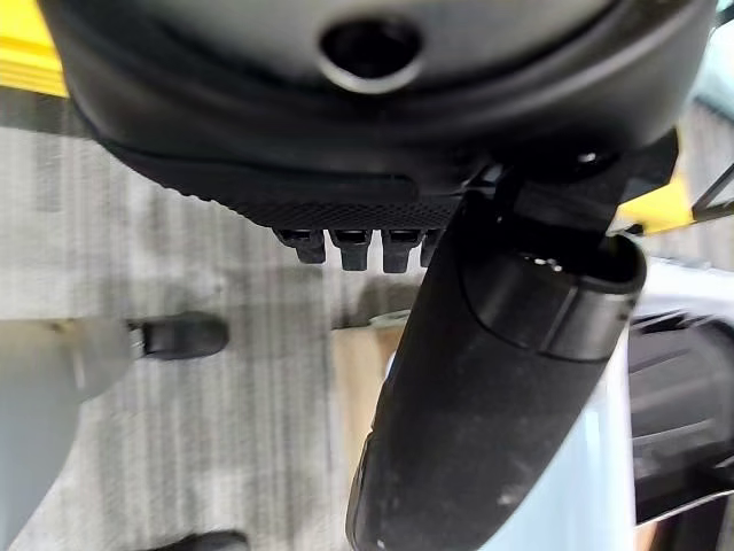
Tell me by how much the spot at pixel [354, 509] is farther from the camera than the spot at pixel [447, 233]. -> 32 mm
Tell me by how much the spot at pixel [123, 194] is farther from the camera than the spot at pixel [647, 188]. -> 474 mm
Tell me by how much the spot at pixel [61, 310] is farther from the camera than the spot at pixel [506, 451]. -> 417 mm
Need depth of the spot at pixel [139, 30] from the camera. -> 44 mm
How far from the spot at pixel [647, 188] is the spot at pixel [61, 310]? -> 674 mm
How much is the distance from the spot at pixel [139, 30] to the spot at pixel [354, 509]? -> 127 mm
